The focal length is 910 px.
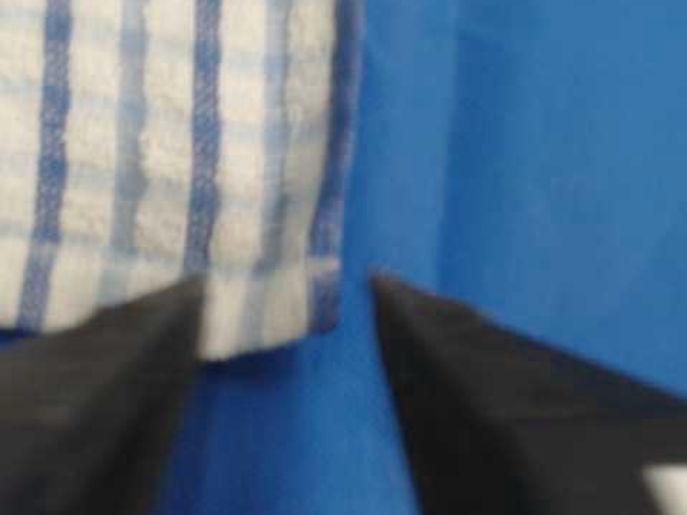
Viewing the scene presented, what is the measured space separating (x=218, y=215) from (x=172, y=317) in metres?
0.051

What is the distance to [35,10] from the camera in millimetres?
175

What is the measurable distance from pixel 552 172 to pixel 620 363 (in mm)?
46

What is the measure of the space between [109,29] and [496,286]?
99mm

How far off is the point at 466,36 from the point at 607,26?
35 mm

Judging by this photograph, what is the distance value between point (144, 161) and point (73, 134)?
1.5 centimetres

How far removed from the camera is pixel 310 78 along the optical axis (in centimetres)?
18.8

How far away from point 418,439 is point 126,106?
90 mm

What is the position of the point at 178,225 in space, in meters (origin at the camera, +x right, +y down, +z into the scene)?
(-0.033, -0.006, 0.182)

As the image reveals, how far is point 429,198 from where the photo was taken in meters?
0.201

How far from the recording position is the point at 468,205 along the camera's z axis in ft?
0.667

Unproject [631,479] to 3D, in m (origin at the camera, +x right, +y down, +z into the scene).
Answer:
(0.028, 0.021, 0.090)

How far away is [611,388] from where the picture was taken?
103 mm

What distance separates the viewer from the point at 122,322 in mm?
130

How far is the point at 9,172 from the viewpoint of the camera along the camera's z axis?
0.173 metres

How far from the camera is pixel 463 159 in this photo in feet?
0.667

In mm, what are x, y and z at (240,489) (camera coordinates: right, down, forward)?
(-21, 48, 187)

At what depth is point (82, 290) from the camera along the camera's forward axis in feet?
0.577
